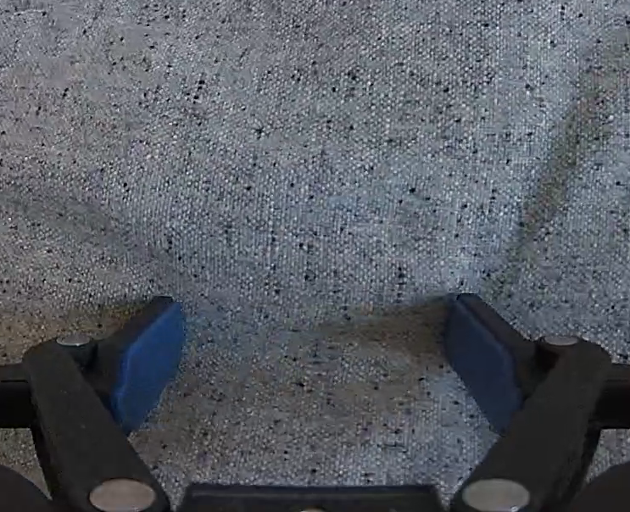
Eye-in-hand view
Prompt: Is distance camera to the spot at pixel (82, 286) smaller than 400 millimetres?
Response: Yes.

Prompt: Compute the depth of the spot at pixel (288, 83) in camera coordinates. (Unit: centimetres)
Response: Roughly 15.9 centimetres.

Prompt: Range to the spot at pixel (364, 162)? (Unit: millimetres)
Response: Roughly 152 millimetres.

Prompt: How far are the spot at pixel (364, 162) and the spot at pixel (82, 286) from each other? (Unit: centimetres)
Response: Roughly 7.6 centimetres.

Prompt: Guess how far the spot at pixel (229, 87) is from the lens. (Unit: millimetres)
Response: Roughly 161 millimetres.

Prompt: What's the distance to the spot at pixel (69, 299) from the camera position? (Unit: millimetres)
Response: Roughly 150 millimetres.

